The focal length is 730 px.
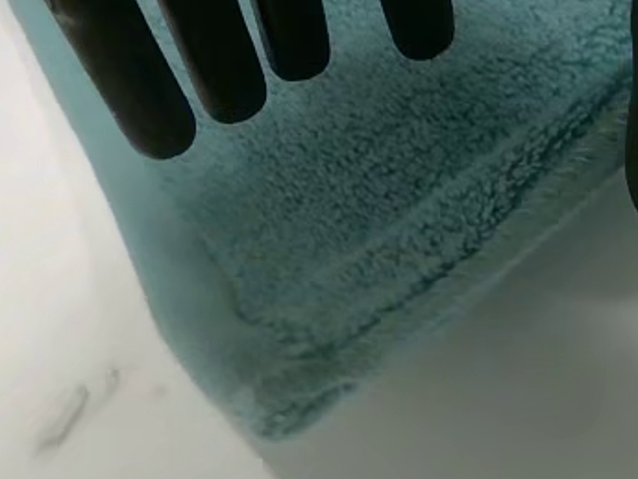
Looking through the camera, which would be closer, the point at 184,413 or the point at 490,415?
the point at 490,415

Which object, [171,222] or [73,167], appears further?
[73,167]

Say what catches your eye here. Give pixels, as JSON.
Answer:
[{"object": "towel", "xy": [418, 211]}]

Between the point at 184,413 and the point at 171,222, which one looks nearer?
the point at 184,413

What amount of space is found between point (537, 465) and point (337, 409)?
0.130 ft

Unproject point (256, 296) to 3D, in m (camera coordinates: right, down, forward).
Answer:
(-0.014, 0.013, 0.164)

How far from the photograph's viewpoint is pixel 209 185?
19.2cm

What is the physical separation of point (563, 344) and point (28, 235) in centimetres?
17.4

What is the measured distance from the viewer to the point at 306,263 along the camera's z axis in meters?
0.162

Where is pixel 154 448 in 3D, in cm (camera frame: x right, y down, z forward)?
(-3.5, 4.5, 16.1)

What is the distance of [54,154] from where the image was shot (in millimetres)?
260

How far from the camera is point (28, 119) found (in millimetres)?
289

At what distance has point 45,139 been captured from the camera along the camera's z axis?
0.886 ft

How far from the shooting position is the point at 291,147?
185 millimetres

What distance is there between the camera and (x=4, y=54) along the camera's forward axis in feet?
1.127

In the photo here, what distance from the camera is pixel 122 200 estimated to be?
21.5 centimetres
